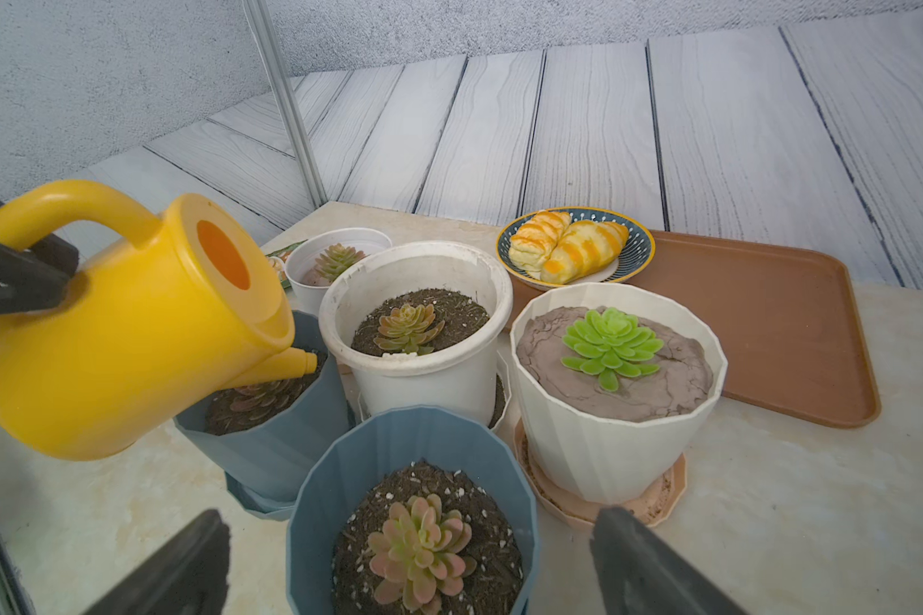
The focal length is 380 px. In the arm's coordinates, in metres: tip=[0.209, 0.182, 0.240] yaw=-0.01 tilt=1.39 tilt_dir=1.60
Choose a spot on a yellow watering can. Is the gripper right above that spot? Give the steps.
Yellow watering can: at (126, 336)
Spot straight below the gripper: below the picture
Offset right in the picture: about -0.135 m
Offset up in the picture: about 0.082 m
Picture right, in the arm's axes = (cos(yaw), sin(yaw)) = (cos(-0.01), sin(-0.01)) = (1.000, -0.010)
Picture up, in the arm's axes = (-sin(yaw), cos(yaw)) = (0.010, 1.000)
Move = offset right * picture right + offset up * picture up = -0.135 * (1.000, -0.010) + 0.082 * (0.010, 1.000) = (-0.134, 0.083) m
New position = tip + move = (0.209, 0.182) + (-0.134, 0.083) = (0.075, 0.265) m
Length of the move = sqrt((-0.134)^2 + 0.083^2) = 0.158 m
Lined up (within 0.02 m)? 0.158 >= 0.02, so no
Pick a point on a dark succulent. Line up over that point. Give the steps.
Dark succulent: at (256, 398)
Spot straight below the gripper: below the picture
Offset right in the picture: about -0.160 m
Offset up in the picture: about 0.158 m
Picture right, in the arm's axes = (cos(yaw), sin(yaw)) = (cos(-0.01), sin(-0.01)) = (1.000, -0.010)
Picture up, in the arm's axes = (-sin(yaw), cos(yaw)) = (0.010, 1.000)
Move = offset right * picture right + offset up * picture up = -0.160 * (1.000, -0.010) + 0.158 * (0.010, 1.000) = (-0.158, 0.160) m
New position = tip + move = (0.209, 0.182) + (-0.158, 0.160) = (0.051, 0.342) m
Length of the move = sqrt((-0.158)^2 + 0.160^2) = 0.225 m
Already lined up (within 0.02 m)? 0.225 >= 0.02, so no
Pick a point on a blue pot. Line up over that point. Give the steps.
Blue pot: at (267, 441)
Spot straight below the gripper: below the picture
Offset right in the picture: about -0.134 m
Offset up in the picture: about 0.117 m
Picture right, in the arm's axes = (cos(yaw), sin(yaw)) = (cos(-0.01), sin(-0.01)) = (1.000, -0.010)
Picture up, in the arm's axes = (-sin(yaw), cos(yaw)) = (0.010, 1.000)
Move = offset right * picture right + offset up * picture up = -0.134 * (1.000, -0.010) + 0.117 * (0.010, 1.000) = (-0.133, 0.118) m
New position = tip + move = (0.209, 0.182) + (-0.133, 0.118) = (0.076, 0.300) m
Length of the move = sqrt((-0.133)^2 + 0.118^2) = 0.178 m
Already lined up (within 0.02 m)? 0.178 >= 0.02, so no
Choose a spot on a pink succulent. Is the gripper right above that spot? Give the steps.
Pink succulent: at (417, 548)
Spot straight below the gripper: below the picture
Offset right in the picture: about -0.025 m
Offset up in the picture: about 0.048 m
Picture right, in the arm's axes = (cos(yaw), sin(yaw)) = (cos(-0.01), sin(-0.01)) = (1.000, -0.010)
Picture up, in the arm's axes = (-sin(yaw), cos(yaw)) = (0.010, 1.000)
Move = offset right * picture right + offset up * picture up = -0.025 * (1.000, -0.010) + 0.048 * (0.010, 1.000) = (-0.025, 0.048) m
New position = tip + move = (0.209, 0.182) + (-0.025, 0.048) = (0.184, 0.230) m
Length of the move = sqrt((-0.025)^2 + 0.048^2) = 0.054 m
Lined up (within 0.02 m)? 0.054 >= 0.02, so no
